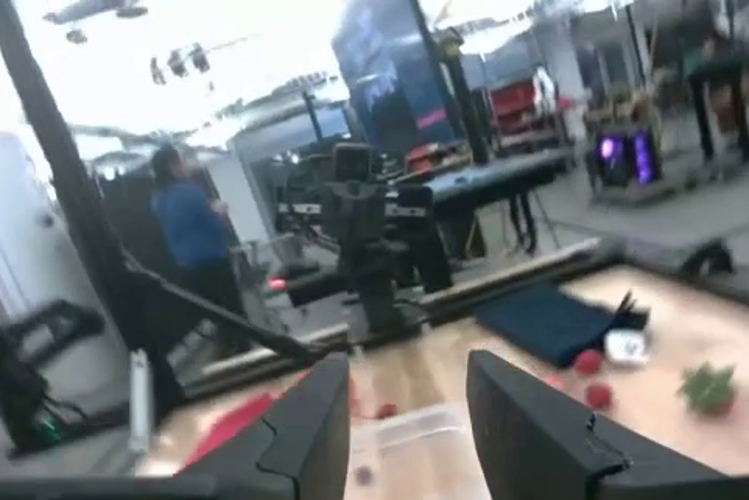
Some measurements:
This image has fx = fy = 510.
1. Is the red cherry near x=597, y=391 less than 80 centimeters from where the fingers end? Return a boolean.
true
